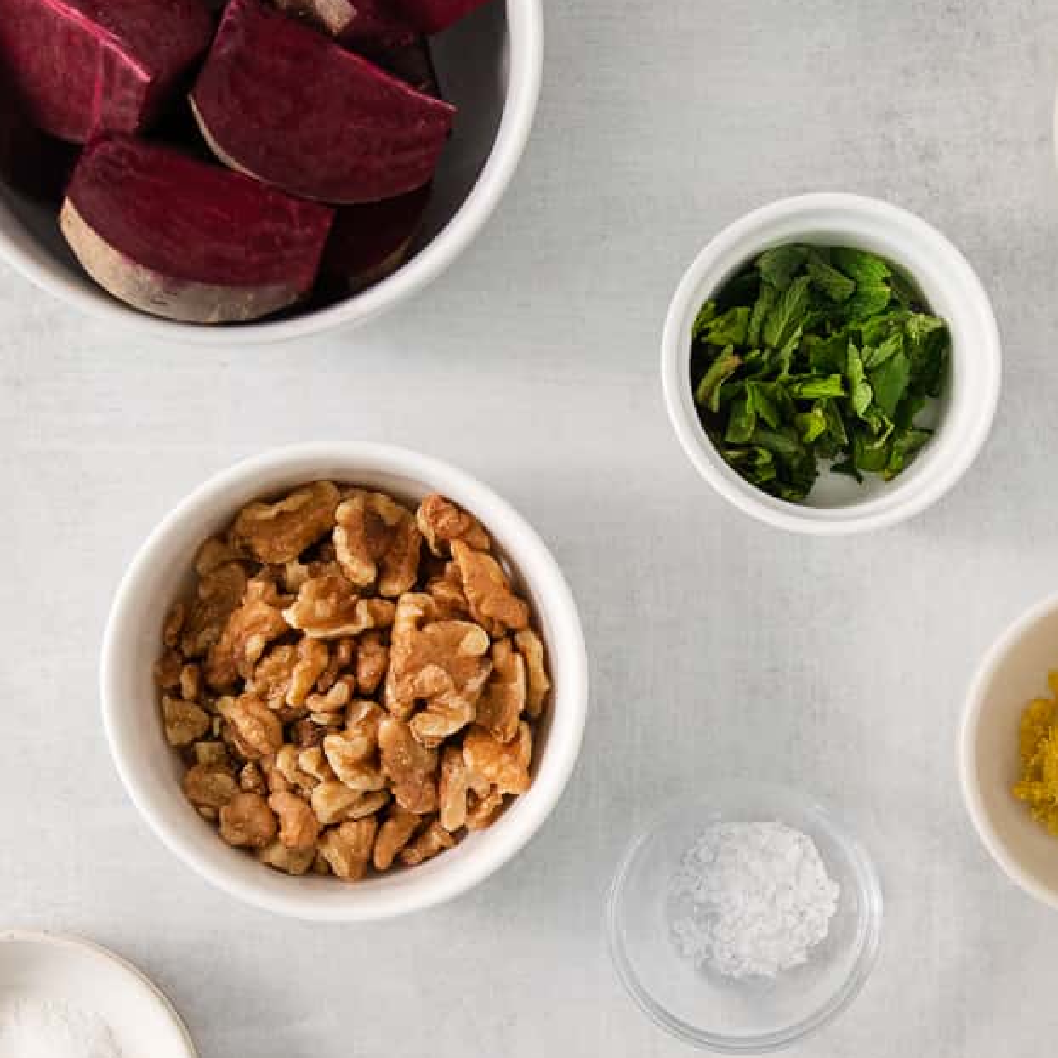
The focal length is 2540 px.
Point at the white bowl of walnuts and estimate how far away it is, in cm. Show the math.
Location: (346, 682)
Edges: (108, 645), (585, 713)
Size in the image = √((585 − 108)² + (713 − 645)²) = 482 px
Real size ≈ 8.5 cm
Distance = focal length × real size ÷ size in the image = 2540 × 8.5 ÷ 482 = 44.8 cm
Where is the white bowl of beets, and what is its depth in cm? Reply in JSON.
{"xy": [221, 33], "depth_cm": 41.9}
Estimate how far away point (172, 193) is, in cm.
42.1
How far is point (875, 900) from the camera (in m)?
0.486
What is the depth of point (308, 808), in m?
0.444
